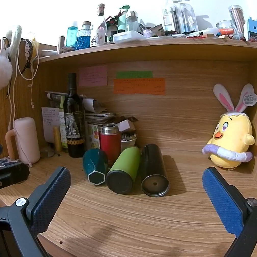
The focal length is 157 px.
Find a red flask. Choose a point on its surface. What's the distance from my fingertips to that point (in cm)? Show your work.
Where the fingertips would meet: pixel (137, 168), depth ≈ 12.9 cm
Red flask: pixel (110, 140), depth ≈ 45.0 cm
Forward = object depth - fingertip depth = 45.0 - 12.9 = 32.1 cm
Right of the fingertips ≈ -7.5 cm
Down from the fingertips ≈ 0.9 cm
Distance = √(forward² + right² + down²) = √(32.1² + (-7.5)² + 0.9²) = 33.0 cm
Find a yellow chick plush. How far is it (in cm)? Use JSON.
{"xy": [232, 145], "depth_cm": 37.8}
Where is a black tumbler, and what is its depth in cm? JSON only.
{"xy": [154, 170], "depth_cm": 34.5}
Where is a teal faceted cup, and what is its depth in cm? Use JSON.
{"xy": [94, 166], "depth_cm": 37.1}
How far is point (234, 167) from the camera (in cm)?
40.2
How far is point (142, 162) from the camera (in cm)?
40.6
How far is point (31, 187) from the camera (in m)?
0.328
